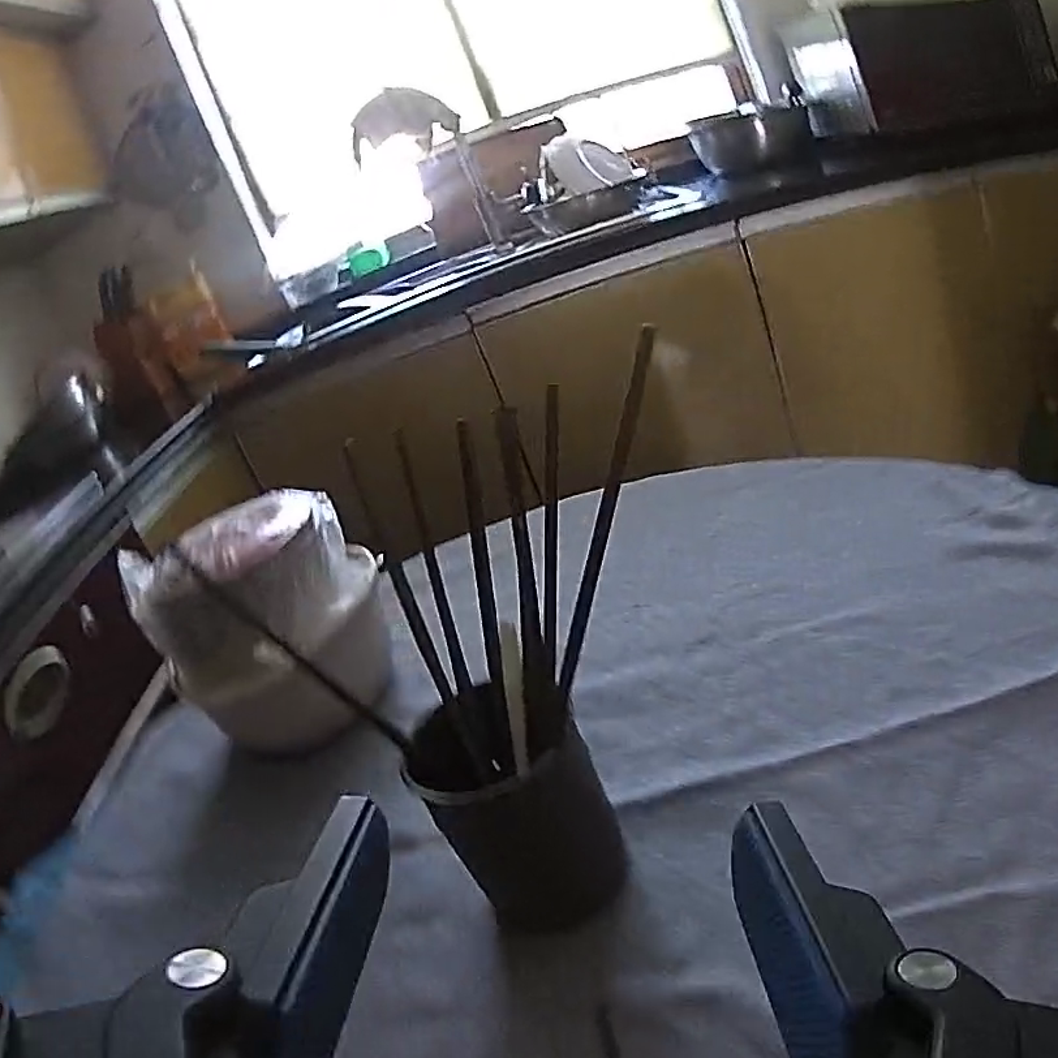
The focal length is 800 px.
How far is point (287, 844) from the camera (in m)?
0.483
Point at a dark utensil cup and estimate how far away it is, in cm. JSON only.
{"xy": [541, 846], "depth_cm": 33.6}
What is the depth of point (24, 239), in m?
1.263
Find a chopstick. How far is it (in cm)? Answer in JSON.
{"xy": [614, 1057], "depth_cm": 29.8}
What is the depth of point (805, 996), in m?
0.083
